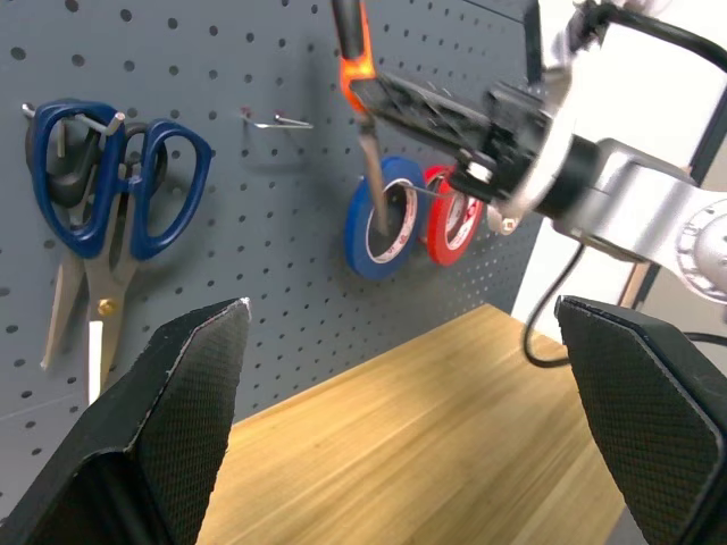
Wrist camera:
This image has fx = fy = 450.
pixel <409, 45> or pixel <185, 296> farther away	Pixel <409, 45>
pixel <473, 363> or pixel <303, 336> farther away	Pixel <473, 363>
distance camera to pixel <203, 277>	0.339 m
